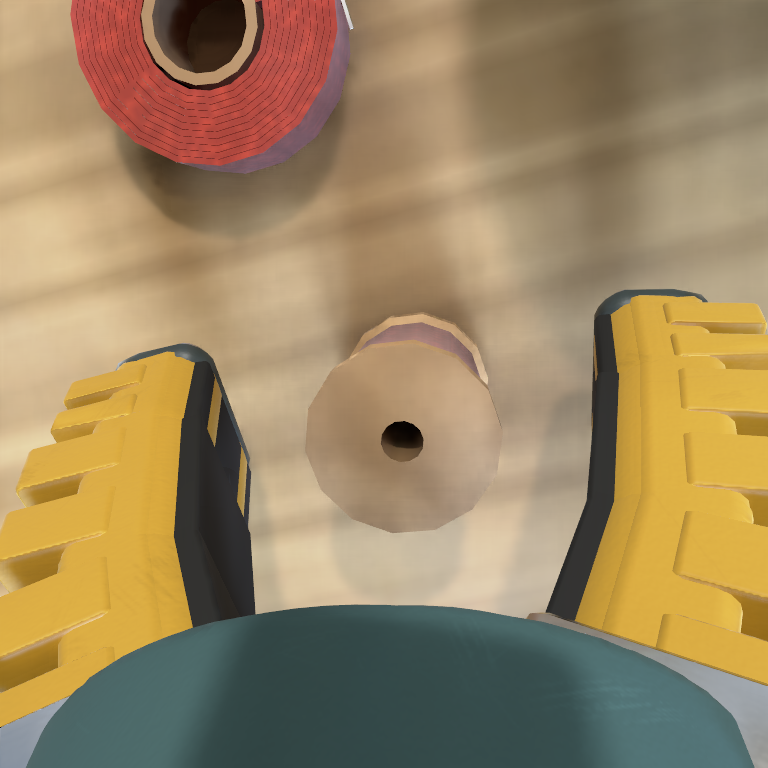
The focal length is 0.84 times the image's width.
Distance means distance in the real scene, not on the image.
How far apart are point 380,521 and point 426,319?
0.05m

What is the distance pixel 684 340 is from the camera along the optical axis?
94 mm

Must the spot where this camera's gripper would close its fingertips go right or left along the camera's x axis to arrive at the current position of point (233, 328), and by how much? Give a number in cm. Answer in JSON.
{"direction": "left", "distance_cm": 3.8}

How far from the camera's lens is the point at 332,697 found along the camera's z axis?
40mm

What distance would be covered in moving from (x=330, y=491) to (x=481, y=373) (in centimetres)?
4.9

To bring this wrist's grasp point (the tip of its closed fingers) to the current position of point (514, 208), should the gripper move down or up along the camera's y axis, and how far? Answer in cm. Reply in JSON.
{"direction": "up", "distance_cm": 4.3}

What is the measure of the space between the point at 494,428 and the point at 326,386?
27mm

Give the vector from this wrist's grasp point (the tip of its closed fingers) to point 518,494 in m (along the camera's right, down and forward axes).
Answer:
(0.027, 0.020, 0.033)

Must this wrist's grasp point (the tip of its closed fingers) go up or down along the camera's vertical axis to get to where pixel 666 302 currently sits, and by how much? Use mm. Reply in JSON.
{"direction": "up", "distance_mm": 19}

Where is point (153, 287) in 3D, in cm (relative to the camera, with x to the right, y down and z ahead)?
(-5.3, -2.2, 14.8)

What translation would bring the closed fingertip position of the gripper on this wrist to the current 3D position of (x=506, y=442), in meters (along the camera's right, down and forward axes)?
(0.024, 0.007, 0.030)

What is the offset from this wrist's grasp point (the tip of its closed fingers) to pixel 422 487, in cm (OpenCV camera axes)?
(0.2, 1.1, -1.2)

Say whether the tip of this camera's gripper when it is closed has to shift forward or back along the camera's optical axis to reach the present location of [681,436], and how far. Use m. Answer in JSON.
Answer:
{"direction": "back", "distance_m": 0.039}

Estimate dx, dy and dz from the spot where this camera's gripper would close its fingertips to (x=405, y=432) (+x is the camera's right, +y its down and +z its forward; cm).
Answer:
(0.0, 0.3, 0.3)

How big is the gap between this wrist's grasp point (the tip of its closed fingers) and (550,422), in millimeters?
44

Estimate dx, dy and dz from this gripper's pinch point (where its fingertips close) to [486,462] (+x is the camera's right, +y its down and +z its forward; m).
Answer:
(0.012, 0.007, -0.014)

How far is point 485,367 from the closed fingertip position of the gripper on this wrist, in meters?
0.03

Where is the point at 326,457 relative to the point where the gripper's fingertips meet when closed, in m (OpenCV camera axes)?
(-0.013, 0.006, -0.012)

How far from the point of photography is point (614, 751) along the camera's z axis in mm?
40

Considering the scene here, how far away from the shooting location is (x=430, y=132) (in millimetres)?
135
